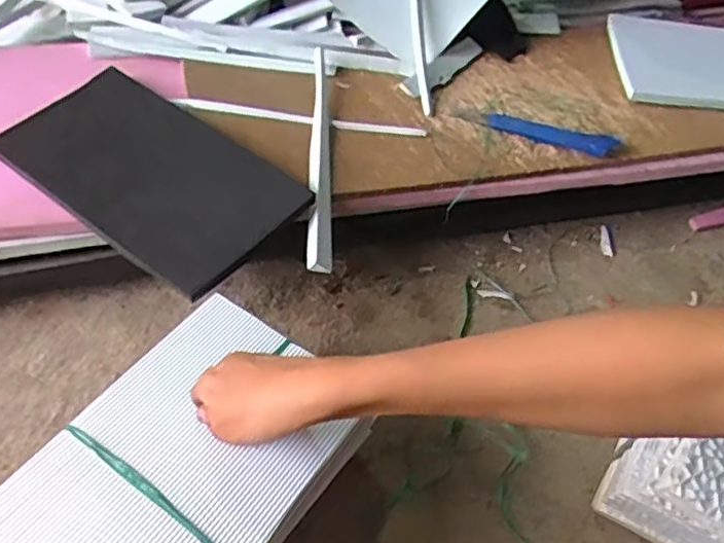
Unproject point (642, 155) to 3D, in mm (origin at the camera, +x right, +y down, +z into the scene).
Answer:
(294, -121, 681)

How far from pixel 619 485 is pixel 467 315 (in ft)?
0.733

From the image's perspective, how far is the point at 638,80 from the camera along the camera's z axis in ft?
2.910

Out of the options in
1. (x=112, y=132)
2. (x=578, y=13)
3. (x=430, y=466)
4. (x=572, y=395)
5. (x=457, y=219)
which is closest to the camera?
(x=572, y=395)

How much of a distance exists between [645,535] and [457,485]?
0.518ft

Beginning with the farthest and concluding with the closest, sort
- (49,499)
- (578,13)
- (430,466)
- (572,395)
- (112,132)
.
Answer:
(578,13), (112,132), (430,466), (49,499), (572,395)

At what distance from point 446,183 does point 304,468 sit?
1.084 feet

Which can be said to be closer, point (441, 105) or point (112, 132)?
point (112, 132)

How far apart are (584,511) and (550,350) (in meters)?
0.319

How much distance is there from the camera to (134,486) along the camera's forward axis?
0.397m

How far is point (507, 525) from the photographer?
1.753ft

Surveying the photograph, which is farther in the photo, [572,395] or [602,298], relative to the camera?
[602,298]

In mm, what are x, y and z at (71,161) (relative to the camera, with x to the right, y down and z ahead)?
(-278, -105, 605)

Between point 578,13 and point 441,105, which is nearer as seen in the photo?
point 441,105

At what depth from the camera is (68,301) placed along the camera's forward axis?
61.0 cm

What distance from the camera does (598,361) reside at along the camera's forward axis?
303 millimetres

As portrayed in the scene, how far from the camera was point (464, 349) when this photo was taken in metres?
0.328

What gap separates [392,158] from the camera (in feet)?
2.101

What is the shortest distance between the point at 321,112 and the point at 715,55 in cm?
56.5

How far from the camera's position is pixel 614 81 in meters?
0.764

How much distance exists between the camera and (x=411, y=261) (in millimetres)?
687

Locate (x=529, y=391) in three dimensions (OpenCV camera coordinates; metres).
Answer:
(0.082, 0.059, 0.314)

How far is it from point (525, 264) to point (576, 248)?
7.1cm
